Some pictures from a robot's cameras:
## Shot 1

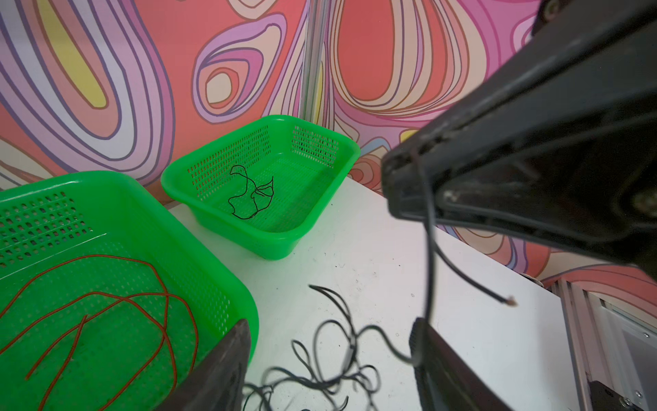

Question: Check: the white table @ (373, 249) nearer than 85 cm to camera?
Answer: yes

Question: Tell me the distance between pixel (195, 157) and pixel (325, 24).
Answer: 43.4 cm

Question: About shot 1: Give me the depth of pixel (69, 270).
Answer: 32.4 cm

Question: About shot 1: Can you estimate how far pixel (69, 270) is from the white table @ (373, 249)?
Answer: 47.8 cm

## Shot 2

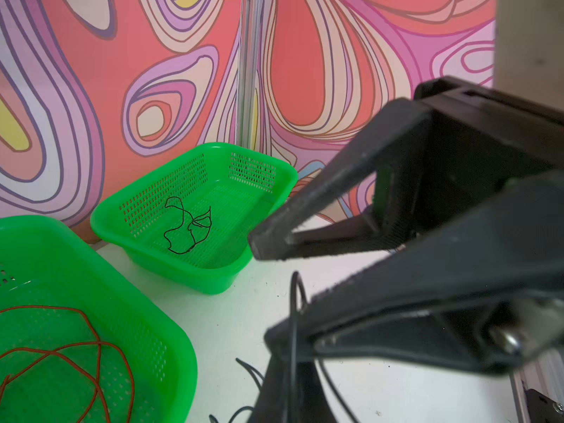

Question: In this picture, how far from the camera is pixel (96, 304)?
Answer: 33.5 cm

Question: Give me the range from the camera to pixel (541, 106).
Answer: 7.5 cm

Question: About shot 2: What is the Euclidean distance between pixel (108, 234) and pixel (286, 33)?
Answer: 52.4 cm

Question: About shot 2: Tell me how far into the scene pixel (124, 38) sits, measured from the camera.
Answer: 39.0 cm

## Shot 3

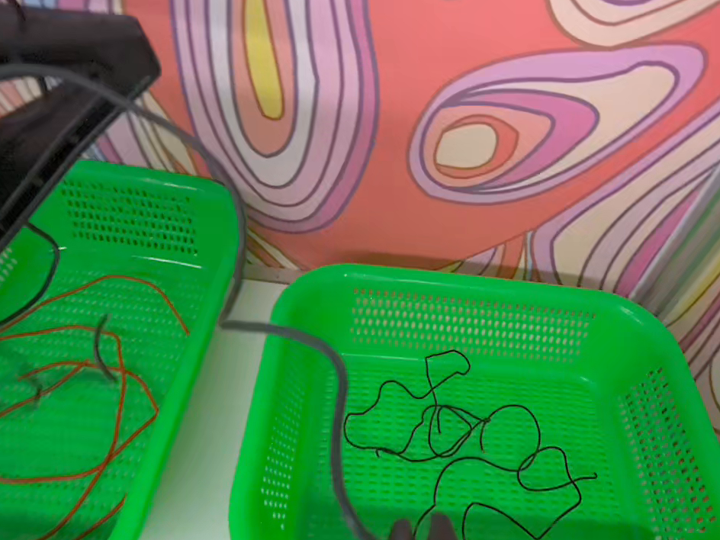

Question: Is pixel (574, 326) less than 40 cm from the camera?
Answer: no

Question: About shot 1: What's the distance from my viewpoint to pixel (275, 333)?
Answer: 31.9 cm

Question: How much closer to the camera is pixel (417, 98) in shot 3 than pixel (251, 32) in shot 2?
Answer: 8.7 cm

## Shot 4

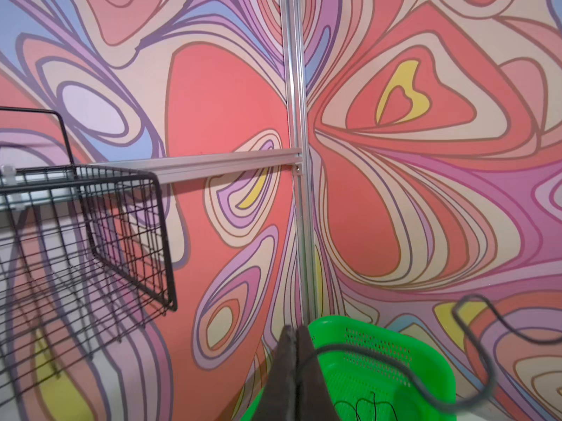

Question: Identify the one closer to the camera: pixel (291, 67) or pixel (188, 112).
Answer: pixel (188, 112)

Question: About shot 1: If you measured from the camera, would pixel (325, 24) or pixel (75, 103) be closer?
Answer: pixel (75, 103)

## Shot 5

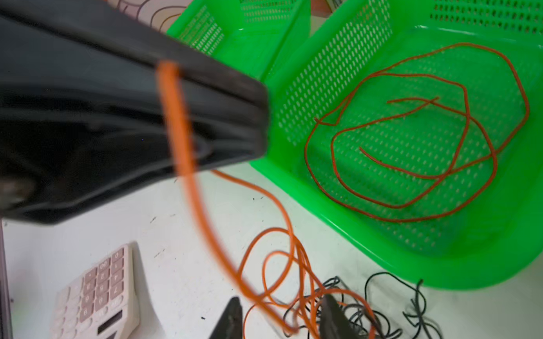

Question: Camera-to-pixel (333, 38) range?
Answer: 34.1 cm

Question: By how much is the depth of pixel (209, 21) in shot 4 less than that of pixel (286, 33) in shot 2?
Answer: 15.5 cm

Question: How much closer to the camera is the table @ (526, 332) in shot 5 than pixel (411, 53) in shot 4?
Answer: 18.7 cm

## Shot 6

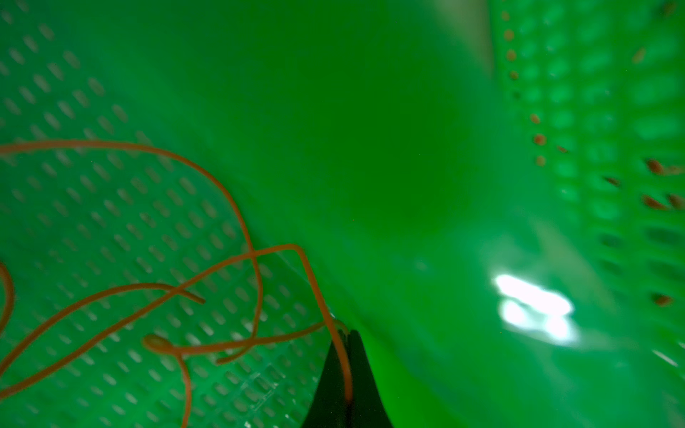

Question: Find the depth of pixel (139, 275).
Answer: 11.1 cm

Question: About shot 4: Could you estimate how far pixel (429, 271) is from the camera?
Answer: 45.4 cm

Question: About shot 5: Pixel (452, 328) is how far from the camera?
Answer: 22.2 cm

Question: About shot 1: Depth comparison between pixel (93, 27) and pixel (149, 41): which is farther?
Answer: pixel (149, 41)

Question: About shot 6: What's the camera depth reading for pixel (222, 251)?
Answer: 11.9 cm

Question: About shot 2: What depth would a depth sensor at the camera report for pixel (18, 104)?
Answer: 32.5 cm

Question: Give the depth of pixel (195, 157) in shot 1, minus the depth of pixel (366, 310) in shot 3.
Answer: -9.2 cm

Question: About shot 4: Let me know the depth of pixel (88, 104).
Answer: 27.6 cm

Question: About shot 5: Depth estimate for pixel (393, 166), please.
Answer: 30.4 cm

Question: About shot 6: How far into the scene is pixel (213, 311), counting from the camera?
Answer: 12.0 cm

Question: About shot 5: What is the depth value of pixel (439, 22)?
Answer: 38.3 cm

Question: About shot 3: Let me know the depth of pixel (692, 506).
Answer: 40.4 cm

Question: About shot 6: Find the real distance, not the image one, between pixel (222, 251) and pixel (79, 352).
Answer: 7.5 cm

